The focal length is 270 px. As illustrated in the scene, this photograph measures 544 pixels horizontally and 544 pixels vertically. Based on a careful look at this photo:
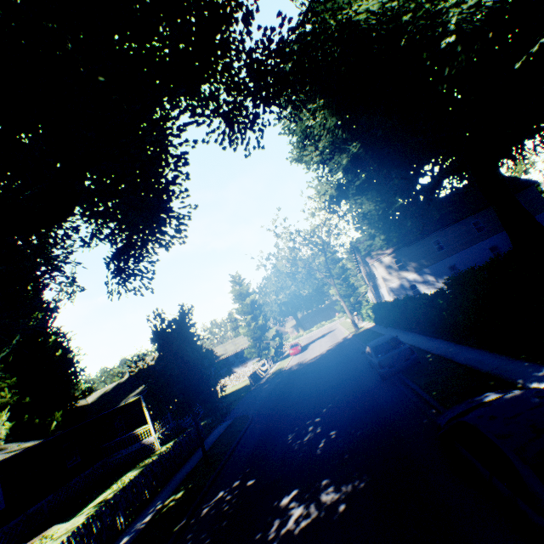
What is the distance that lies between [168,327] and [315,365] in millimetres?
15867

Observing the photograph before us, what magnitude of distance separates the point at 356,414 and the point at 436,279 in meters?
27.3

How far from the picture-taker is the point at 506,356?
953 centimetres

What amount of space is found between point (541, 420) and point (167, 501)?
42.2ft

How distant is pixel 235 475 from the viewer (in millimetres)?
10625

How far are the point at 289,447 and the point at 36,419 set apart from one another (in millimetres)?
19655

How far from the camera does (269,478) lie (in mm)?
9102

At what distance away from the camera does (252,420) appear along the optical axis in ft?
56.1

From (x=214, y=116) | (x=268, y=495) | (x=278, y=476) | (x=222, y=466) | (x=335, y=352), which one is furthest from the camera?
(x=335, y=352)

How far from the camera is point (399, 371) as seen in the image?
12.2 m

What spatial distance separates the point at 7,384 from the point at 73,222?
13.3 m

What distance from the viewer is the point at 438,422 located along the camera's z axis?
6012 mm

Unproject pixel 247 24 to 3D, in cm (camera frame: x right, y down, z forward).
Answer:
(-94, -964, 1059)

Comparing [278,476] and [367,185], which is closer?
[278,476]

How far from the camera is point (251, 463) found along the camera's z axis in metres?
11.0

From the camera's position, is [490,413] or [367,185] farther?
[367,185]

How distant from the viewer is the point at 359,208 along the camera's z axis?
27328mm

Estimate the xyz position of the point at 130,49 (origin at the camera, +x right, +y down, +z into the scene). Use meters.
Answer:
(-6.22, -9.77, 11.96)

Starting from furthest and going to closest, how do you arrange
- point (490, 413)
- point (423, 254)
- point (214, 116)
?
point (423, 254)
point (214, 116)
point (490, 413)

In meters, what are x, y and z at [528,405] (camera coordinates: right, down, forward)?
(3.90, 2.03, 4.14)

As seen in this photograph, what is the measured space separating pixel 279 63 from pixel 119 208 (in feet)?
46.4

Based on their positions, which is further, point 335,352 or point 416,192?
point 335,352

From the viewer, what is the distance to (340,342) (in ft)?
107
